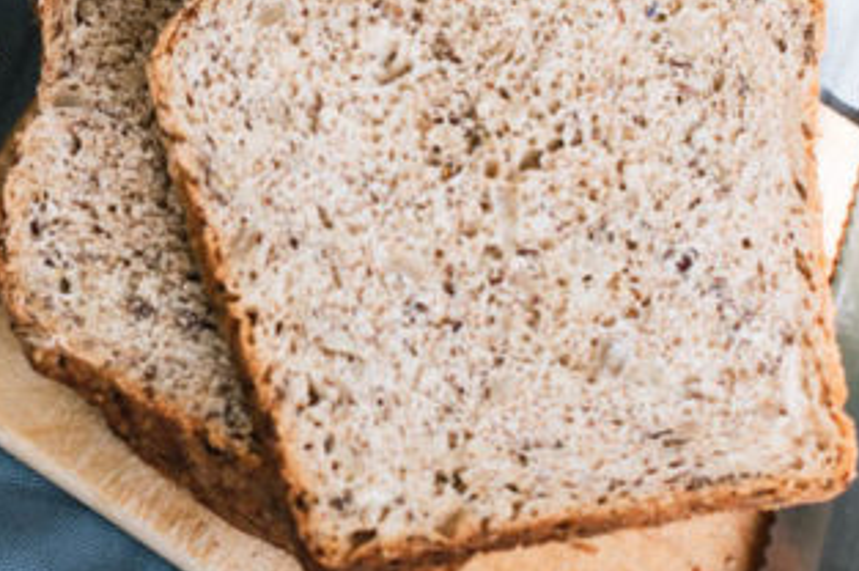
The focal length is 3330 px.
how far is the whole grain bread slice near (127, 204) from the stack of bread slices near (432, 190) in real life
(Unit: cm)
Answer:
5.3 cm
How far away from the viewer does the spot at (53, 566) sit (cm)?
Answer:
59.6 cm
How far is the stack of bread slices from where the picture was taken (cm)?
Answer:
57.1 cm
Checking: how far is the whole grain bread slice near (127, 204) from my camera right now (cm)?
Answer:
58.0 cm
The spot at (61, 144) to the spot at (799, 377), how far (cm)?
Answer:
13.3 cm
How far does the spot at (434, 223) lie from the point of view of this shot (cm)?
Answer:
57.0 cm
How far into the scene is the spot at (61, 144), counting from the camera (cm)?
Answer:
58.1 cm
